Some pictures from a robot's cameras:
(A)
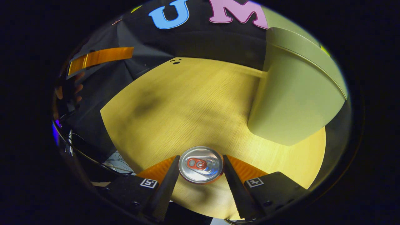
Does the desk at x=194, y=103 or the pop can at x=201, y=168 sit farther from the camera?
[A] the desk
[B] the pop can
[A]

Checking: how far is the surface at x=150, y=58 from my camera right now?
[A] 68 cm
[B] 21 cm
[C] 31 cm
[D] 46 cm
[A]

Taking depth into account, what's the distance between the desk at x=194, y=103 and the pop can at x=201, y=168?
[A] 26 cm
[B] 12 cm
[A]

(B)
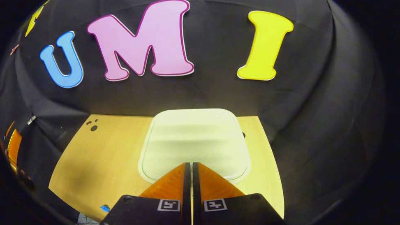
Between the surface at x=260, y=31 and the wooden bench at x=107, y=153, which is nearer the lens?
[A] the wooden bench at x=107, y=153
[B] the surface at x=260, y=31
[B]

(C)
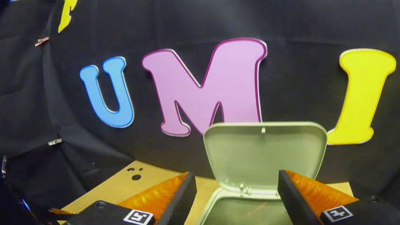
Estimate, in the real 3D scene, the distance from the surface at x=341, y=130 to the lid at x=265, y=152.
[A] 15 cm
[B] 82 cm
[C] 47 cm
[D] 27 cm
[D]

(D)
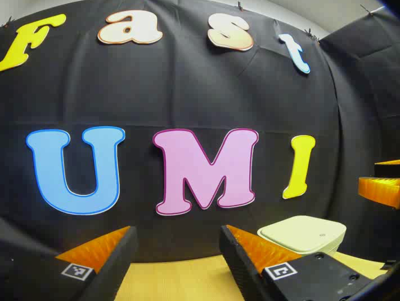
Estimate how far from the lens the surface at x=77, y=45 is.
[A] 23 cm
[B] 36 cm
[B]

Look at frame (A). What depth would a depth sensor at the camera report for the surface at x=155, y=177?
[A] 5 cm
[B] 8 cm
[B]

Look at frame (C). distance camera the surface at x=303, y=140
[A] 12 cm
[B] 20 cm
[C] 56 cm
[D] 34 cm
[B]

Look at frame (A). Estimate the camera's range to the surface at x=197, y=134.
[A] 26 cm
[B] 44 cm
[A]

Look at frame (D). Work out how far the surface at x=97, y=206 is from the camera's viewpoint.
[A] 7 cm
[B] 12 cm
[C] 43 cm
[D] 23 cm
[C]

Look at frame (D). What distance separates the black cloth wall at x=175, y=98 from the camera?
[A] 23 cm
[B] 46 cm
[B]

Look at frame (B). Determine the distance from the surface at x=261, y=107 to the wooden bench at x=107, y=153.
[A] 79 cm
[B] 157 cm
[A]

